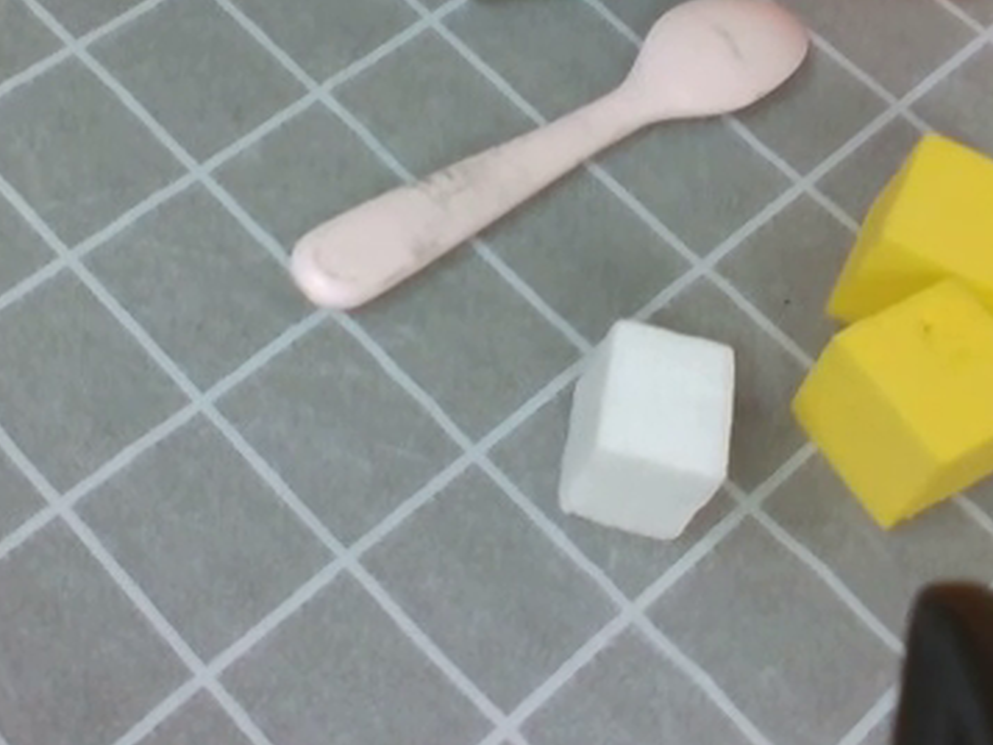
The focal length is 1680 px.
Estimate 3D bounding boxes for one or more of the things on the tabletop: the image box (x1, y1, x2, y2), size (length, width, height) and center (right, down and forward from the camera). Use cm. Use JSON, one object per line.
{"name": "white block", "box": [559, 320, 734, 539], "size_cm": [3.5, 3.1, 3.8], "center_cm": [3.0, 1.4, 37.6]}

